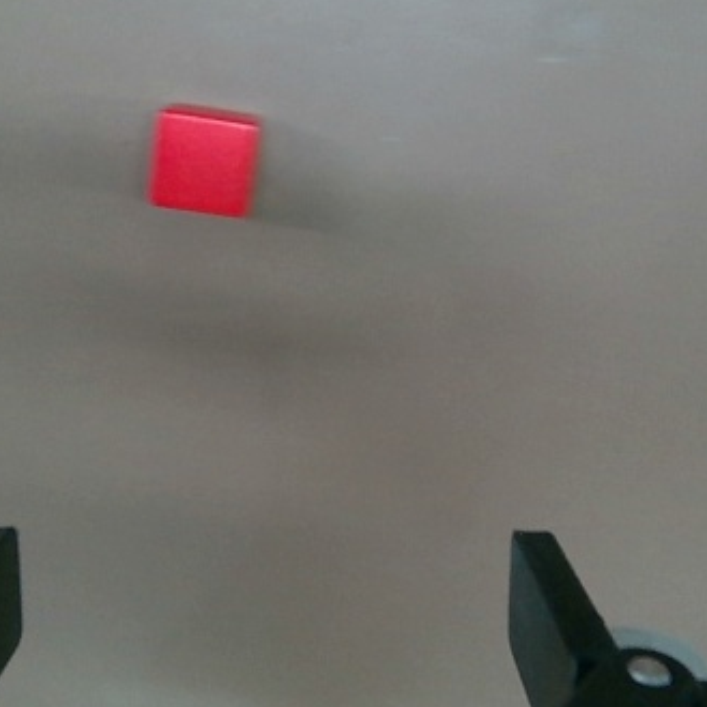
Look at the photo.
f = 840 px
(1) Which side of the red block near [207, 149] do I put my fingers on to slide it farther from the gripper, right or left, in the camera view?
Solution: right
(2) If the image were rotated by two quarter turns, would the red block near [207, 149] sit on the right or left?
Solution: right
